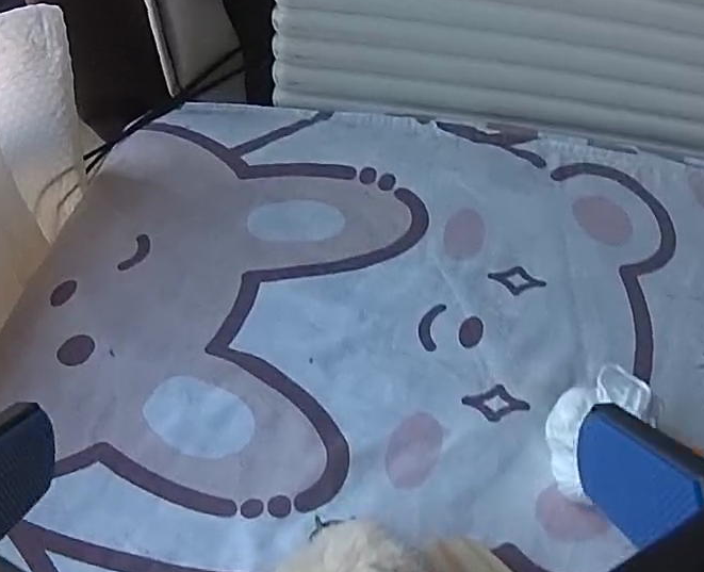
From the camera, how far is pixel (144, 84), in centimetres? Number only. 62
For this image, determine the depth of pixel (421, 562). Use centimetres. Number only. 31
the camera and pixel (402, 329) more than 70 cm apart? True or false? false
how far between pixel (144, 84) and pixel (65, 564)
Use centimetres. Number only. 40
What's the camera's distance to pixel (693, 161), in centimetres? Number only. 58
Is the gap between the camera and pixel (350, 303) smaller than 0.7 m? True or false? true
